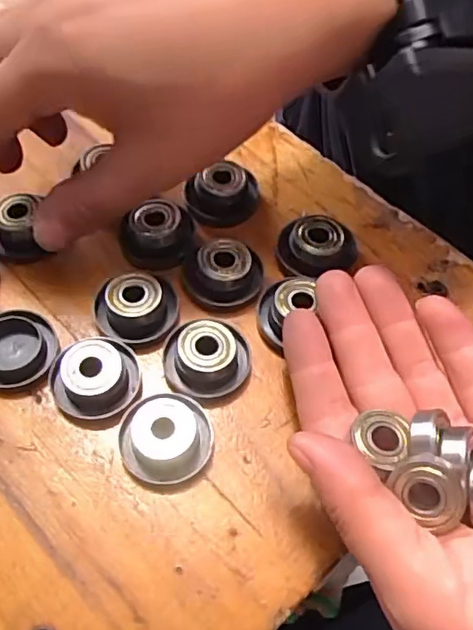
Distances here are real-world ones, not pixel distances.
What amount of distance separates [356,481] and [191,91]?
4.97 inches

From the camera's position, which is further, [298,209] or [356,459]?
[298,209]

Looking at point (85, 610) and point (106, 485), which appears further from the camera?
point (106, 485)

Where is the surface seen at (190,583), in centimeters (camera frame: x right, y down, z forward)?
(-1.5, 8.6, 18.3)

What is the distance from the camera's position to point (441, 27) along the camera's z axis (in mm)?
187

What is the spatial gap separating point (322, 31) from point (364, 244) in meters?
0.10

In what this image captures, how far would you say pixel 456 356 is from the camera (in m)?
0.20

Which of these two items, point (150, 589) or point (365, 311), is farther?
point (365, 311)

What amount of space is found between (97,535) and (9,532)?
2.9 cm

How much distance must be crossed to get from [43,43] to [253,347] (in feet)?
0.41

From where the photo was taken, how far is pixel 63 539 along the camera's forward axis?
187 millimetres

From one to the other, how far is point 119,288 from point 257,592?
0.12 meters

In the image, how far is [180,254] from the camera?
0.814ft

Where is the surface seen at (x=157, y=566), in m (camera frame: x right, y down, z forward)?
(-0.026, 0.082, 0.185)

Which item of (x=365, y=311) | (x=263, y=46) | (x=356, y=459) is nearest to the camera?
(x=356, y=459)

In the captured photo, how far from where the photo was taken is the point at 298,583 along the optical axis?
185 mm

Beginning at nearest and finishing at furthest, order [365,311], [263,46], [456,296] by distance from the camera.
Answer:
[263,46], [365,311], [456,296]

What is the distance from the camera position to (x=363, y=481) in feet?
0.52

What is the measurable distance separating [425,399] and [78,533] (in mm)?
125

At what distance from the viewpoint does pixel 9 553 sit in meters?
0.18

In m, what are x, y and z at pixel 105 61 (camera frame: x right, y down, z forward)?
(-0.039, -0.075, 0.179)

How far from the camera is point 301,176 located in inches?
11.04

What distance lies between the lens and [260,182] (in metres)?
0.28
